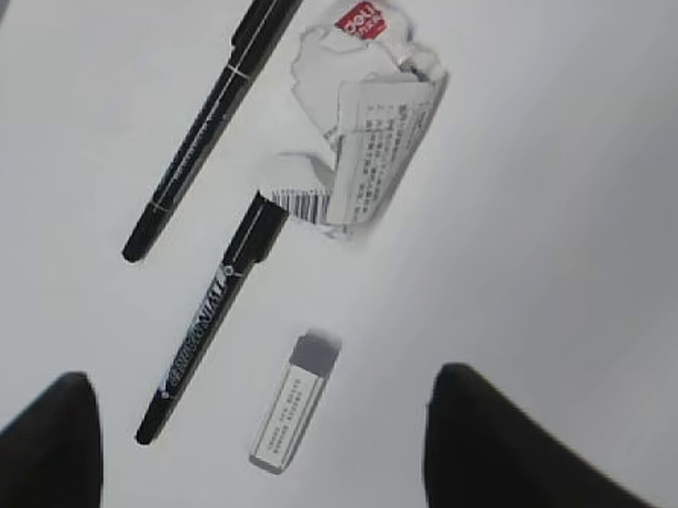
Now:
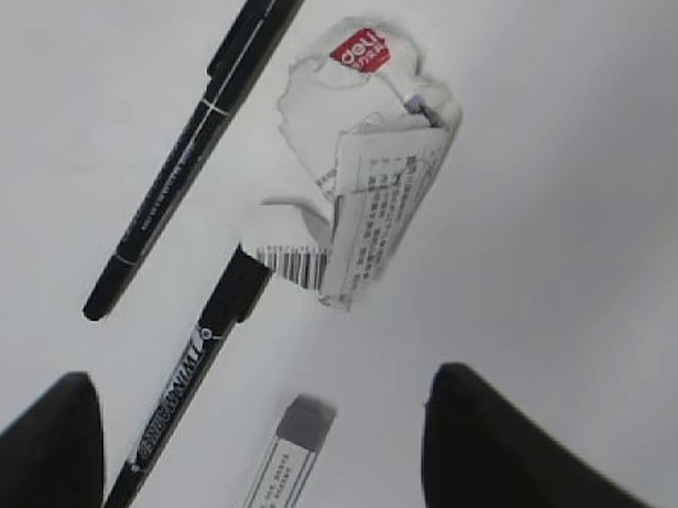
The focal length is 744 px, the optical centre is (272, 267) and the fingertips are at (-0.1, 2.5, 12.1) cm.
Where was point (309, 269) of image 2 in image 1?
[317, 208]
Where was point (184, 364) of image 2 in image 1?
[209, 298]
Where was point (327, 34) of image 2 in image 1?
[332, 7]
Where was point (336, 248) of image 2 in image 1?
[338, 181]
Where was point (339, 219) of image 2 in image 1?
[341, 156]
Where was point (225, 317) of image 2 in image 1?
[246, 256]
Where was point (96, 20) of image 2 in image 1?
[138, 1]
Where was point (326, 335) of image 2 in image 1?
[332, 267]
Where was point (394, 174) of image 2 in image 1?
[388, 120]
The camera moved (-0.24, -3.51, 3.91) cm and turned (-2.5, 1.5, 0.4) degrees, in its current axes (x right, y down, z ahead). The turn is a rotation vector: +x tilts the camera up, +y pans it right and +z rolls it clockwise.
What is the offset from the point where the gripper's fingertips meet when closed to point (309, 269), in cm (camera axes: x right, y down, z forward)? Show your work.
Match in image 1: (317, 208)
Lens distortion: small
With the camera's turn undone = (317, 208) rotated by (2.5, -1.5, -0.4) degrees = (297, 175)
Parallax in y = 175 - 269 = -94 px
Pixels from centre = 175 - 267 = -92 px
Depth = (focal length * move down - pixels from centre * move ahead) / parallax = (744 * (-3.51) - (-92) * 3.91) / (-94) = (-2611.44 - (-359.72)) / (-94) = -2251.72 / (-94) = 24.0 cm
Right of the camera = (x - centre x) * depth / focal length = (309 - 272) * 24.0 / 744 = 1.2 cm
Down from the camera = (y - centre y) * depth / focal length = (269 - 267) * 24.0 / 744 = 0.1 cm
From the fingertips = (right, down, depth) - fingertips = (1.2, 0.1, 24.0) - (-0.1, 2.5, 12.1) = (1.3, -2.4, 11.9) cm
Between the fingers? no
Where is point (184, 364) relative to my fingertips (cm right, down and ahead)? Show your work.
Match in image 1: (209, 298)
Lens distortion: small
With the camera's turn undone = (209, 298) rotated by (2.5, -1.5, -0.4) degrees = (190, 266)
Parallax in y = 266 - 364 = -98 px
Pixels from centre = 266 - 267 = -1 px
Depth = (focal length * move down - pixels from centre * move ahead) / parallax = (744 * (-3.51) - (-1) * 3.91) / (-98) = (-2611.44 - (-3.91)) / (-98) = -2607.53 / (-98) = 26.6 cm
Right of the camera = (x - centre x) * depth / focal length = (184 - 272) * 26.6 / 744 = -3.1 cm
Down from the camera = (y - centre y) * depth / focal length = (364 - 267) * 26.6 / 744 = 3.5 cm
From the fingertips = (right, down, depth) - fingertips = (-3.1, 3.5, 26.6) - (-0.1, 2.5, 12.1) = (-3.0, 1.0, 14.5) cm
Between the fingers? no
